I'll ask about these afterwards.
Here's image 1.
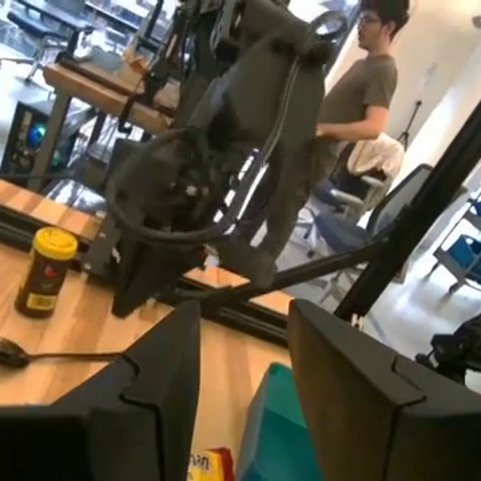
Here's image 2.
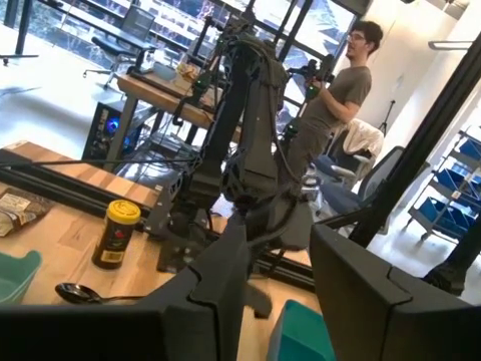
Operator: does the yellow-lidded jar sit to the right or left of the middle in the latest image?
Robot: left
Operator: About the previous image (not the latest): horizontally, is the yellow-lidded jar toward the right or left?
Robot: left
